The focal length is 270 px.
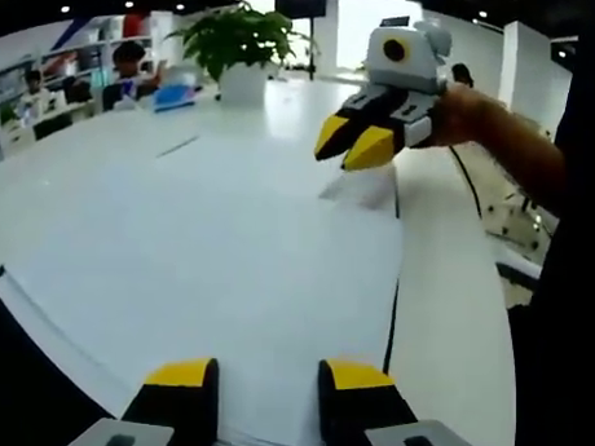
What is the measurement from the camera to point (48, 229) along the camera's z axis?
192mm

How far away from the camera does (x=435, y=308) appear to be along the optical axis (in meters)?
0.157

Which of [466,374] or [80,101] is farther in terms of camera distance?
[80,101]

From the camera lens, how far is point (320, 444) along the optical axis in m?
0.087

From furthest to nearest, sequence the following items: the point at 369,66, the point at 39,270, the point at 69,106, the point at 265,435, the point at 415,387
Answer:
the point at 69,106 > the point at 369,66 > the point at 39,270 > the point at 415,387 > the point at 265,435

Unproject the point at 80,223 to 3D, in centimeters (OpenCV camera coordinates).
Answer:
(-20.7, -0.5, 20.5)

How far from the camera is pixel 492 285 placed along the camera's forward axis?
0.178 meters

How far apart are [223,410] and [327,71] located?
520.4cm

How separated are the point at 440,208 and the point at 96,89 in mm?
1871

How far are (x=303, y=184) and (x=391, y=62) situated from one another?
157 mm

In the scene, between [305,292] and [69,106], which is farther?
[69,106]

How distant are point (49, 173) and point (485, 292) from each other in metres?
0.606

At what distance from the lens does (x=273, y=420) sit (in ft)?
0.310

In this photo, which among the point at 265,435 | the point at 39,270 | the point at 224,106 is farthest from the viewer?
the point at 224,106

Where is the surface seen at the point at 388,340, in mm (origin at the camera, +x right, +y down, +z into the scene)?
(52, 63, 135)

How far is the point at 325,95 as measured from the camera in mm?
1022

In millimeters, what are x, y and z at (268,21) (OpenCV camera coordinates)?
(-54, -515, 555)

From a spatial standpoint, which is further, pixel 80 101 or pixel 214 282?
pixel 80 101

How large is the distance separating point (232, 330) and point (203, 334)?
15 millimetres

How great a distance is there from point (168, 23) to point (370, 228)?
22.279 ft

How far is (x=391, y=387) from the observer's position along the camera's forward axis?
8.0 cm

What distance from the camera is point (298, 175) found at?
1.002 ft

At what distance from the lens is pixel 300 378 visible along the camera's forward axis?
11.4 cm
